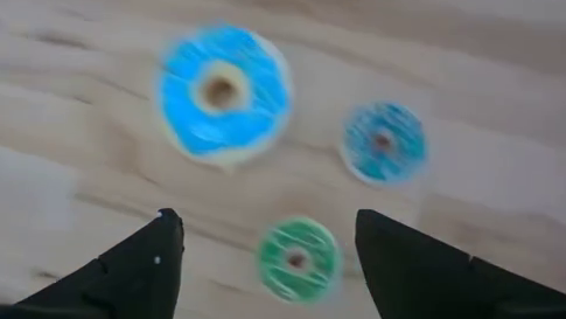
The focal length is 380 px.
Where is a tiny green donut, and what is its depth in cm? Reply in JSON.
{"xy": [299, 261], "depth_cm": 21.6}
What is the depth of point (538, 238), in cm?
21.5
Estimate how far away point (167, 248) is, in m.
0.087
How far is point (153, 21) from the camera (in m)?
0.254
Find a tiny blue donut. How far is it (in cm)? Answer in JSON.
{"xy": [224, 96], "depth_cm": 22.3}
